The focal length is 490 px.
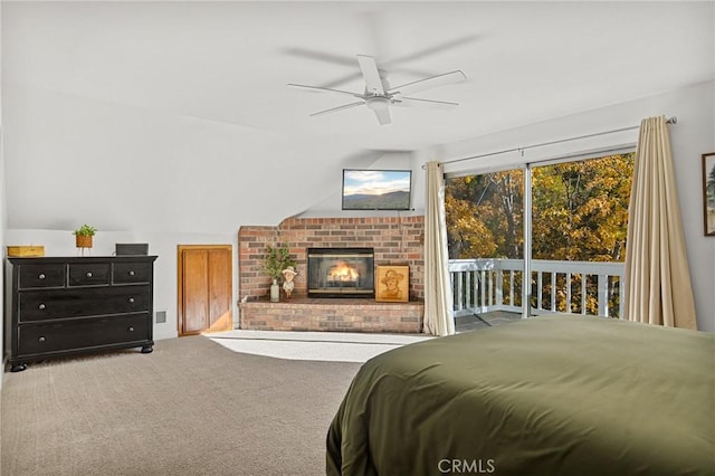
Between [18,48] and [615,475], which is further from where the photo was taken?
[18,48]

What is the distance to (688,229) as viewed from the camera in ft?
11.9

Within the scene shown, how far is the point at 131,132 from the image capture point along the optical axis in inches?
180

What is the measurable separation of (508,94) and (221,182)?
333cm

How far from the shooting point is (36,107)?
3967 millimetres

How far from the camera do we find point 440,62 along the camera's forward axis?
10.4ft

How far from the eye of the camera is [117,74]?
3.38 metres

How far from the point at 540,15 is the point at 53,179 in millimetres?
4378

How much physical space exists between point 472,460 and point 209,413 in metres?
2.19

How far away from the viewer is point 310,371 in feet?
13.6

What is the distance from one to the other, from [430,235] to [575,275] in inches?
63.9

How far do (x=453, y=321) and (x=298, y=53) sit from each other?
3720mm

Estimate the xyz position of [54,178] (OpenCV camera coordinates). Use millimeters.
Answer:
(-2860, -564, 4578)

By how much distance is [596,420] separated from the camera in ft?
4.08

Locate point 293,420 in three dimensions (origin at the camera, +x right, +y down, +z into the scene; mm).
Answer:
(-400, 1138, 3023)

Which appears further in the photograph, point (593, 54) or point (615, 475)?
point (593, 54)

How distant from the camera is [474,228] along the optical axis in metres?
5.68

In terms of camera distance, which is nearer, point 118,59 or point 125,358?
point 118,59

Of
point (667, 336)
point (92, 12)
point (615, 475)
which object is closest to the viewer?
point (615, 475)

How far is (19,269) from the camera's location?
4227 millimetres

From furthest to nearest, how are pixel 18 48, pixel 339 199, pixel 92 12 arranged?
1. pixel 339 199
2. pixel 18 48
3. pixel 92 12

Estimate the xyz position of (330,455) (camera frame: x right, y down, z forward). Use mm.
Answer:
(-117, 930, 2078)

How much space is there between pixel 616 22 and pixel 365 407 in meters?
2.40
